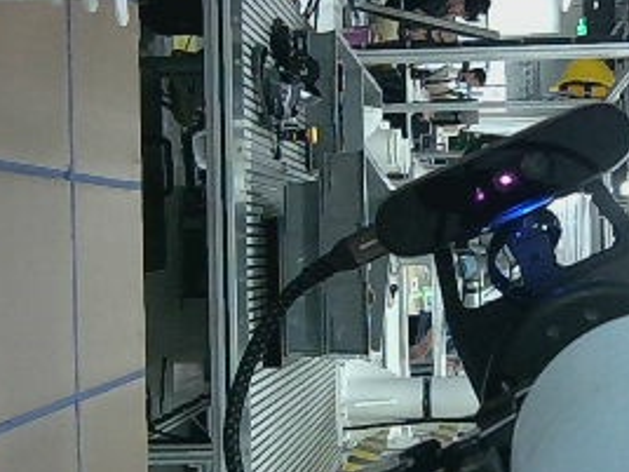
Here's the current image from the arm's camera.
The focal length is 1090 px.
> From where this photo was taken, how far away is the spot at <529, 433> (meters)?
0.180 metres
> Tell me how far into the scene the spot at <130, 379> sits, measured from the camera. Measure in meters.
1.378 metres
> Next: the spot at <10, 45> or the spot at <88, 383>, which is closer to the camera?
The spot at <10, 45>
